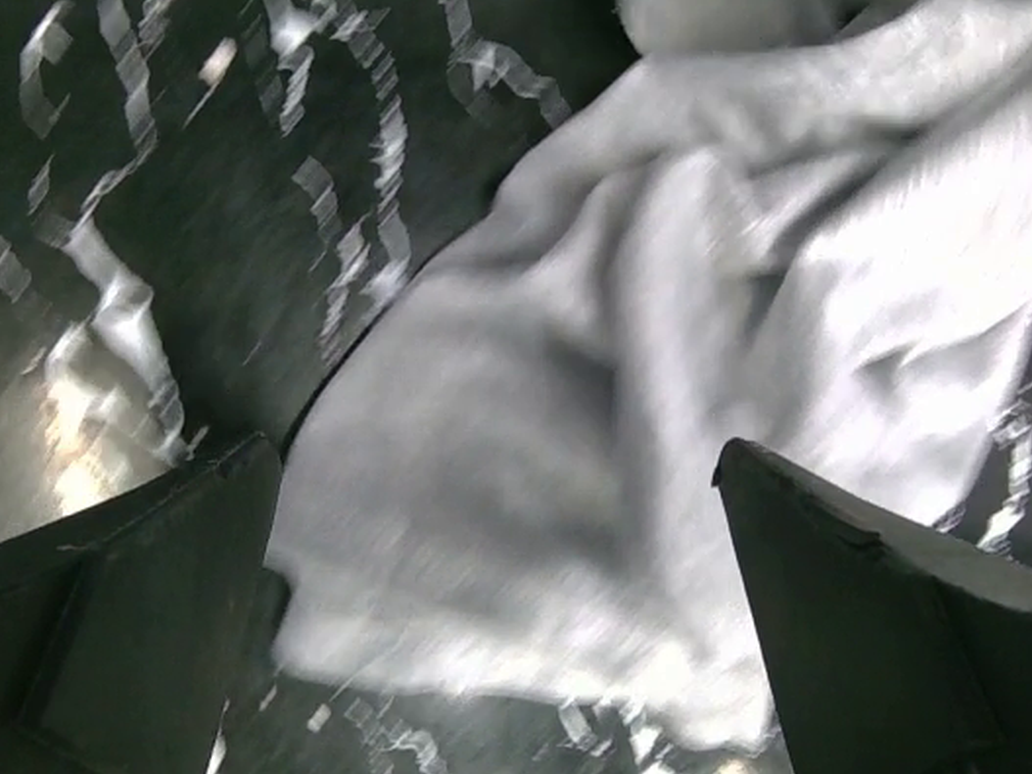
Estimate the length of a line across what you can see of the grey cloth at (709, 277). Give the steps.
Physical size ≈ 16.3 cm
Endpoints: (520, 164), (987, 444)
Apparent size = √((987 − 520)² + (444 − 164)²) = 545 px
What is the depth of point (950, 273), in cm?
21.4
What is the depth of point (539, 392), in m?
0.21
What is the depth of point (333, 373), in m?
0.20
